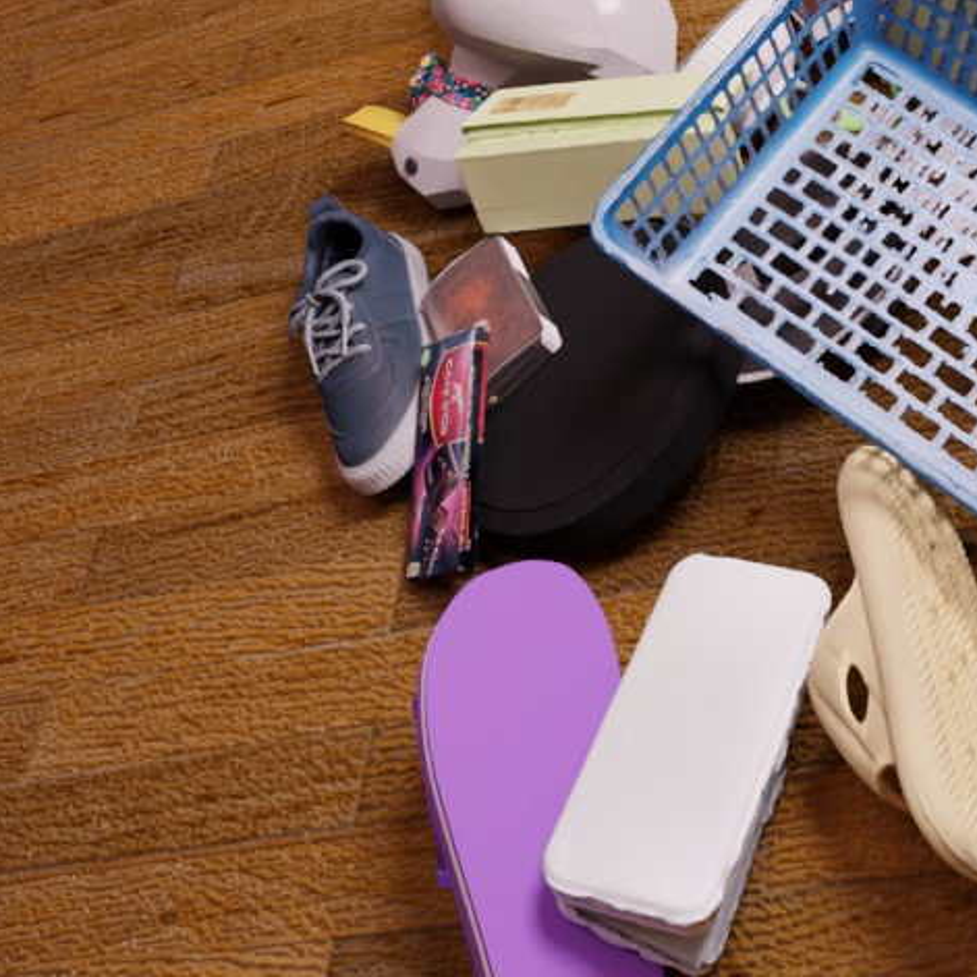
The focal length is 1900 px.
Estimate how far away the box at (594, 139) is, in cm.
123.4
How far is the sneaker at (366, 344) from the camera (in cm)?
126.8
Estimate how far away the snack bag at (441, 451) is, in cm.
116.6
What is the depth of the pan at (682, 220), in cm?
123.5
